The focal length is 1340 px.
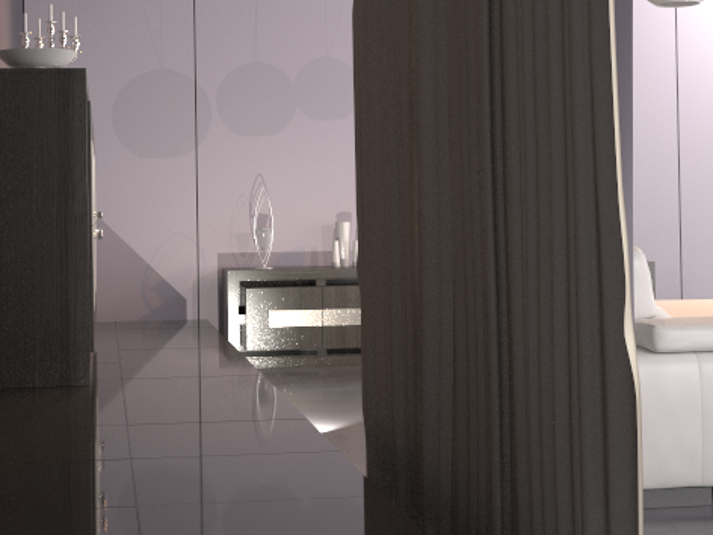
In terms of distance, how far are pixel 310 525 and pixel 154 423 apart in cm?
128

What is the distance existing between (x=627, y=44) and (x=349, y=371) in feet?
17.2

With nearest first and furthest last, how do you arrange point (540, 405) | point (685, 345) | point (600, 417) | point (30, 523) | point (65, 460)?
point (600, 417) → point (540, 405) → point (30, 523) → point (65, 460) → point (685, 345)

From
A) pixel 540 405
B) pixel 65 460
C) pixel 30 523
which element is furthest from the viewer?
pixel 65 460

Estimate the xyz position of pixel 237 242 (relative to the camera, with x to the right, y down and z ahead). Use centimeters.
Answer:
(-71, -15, 794)

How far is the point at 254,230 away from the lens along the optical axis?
7.66 meters

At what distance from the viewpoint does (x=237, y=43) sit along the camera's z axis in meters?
7.89

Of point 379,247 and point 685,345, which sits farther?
point 685,345

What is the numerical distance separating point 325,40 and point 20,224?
386 centimetres

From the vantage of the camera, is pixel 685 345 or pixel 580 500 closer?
pixel 580 500

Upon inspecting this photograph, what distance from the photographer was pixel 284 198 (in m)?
7.98

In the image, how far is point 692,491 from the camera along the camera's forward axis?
401cm

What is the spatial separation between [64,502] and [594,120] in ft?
4.56

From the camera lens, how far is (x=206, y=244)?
25.9 ft

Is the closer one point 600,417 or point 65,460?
point 600,417

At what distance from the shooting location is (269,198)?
796 cm

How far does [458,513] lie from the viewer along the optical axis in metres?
2.75

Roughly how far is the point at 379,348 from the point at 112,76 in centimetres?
472

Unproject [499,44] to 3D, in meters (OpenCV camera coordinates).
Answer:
(0.26, -0.41, 2.48)

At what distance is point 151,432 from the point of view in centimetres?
352

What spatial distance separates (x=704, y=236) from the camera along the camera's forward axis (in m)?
8.49

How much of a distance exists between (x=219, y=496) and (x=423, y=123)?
912 mm

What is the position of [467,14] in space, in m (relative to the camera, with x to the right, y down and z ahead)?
(0.22, -0.49, 2.60)
